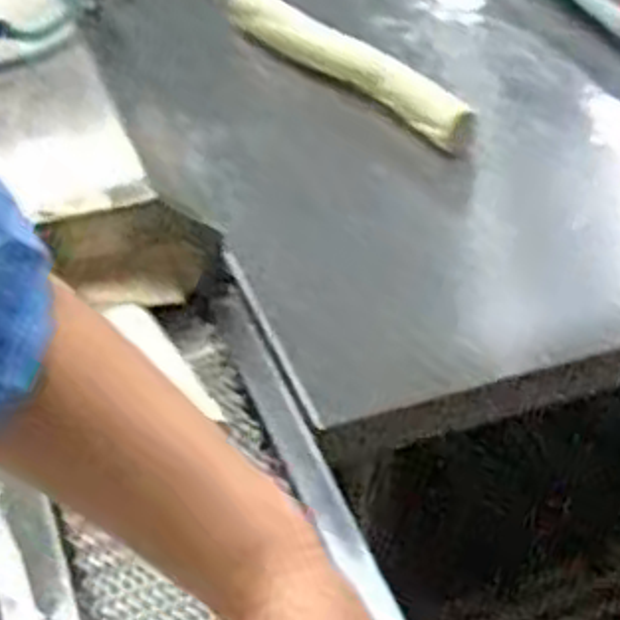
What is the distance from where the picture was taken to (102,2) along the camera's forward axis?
1119mm

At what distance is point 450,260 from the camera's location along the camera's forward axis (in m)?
1.054

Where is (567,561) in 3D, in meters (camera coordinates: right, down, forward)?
(0.286, 0.279, 1.240)

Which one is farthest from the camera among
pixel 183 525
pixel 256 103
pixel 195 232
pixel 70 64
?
pixel 256 103

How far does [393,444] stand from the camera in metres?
1.228

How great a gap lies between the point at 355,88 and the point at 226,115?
0.472 ft

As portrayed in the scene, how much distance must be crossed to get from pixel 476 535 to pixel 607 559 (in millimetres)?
159

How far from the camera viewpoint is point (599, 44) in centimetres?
124.1

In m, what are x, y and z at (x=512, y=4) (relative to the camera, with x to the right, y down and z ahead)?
(0.246, -0.369, 1.407)

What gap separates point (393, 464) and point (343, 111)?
37.9 cm

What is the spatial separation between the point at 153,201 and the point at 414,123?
0.314m

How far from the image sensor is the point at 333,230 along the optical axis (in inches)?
43.24

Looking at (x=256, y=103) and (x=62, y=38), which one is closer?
(x=62, y=38)

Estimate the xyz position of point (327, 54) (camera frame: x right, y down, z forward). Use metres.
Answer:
(0.019, -0.254, 1.167)

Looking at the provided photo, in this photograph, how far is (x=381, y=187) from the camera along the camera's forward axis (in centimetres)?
110.6

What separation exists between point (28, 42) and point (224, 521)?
0.734 meters

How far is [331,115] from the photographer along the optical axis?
1150 millimetres

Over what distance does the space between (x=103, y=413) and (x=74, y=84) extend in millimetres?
629

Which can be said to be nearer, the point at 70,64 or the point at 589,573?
the point at 70,64

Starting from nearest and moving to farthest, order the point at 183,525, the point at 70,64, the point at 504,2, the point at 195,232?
the point at 183,525, the point at 195,232, the point at 70,64, the point at 504,2

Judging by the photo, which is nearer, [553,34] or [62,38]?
[62,38]

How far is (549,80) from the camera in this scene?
4.324 feet

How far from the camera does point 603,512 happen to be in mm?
1223
